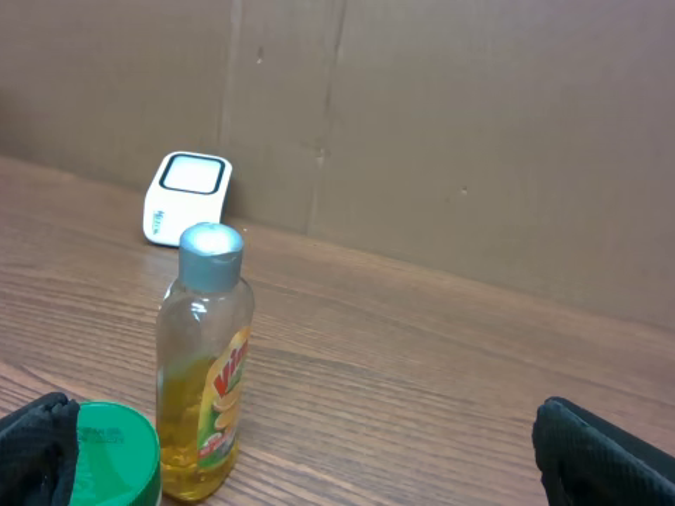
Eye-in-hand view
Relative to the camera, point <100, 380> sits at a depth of 33.6 centimetres.
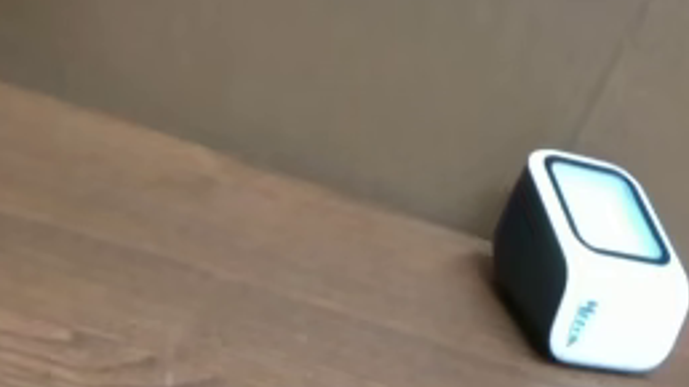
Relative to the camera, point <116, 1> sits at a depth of 60.3 centimetres.
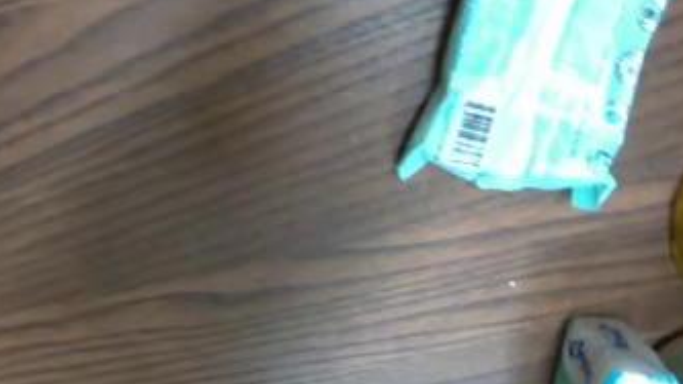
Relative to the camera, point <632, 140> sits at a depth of 27.2 centimetres.
